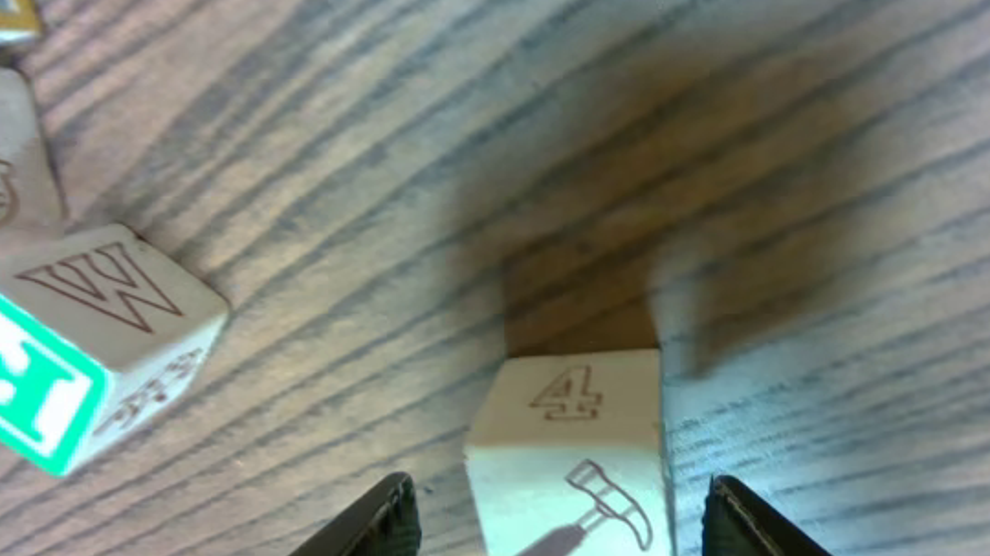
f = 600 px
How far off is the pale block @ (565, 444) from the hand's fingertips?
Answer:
16 mm
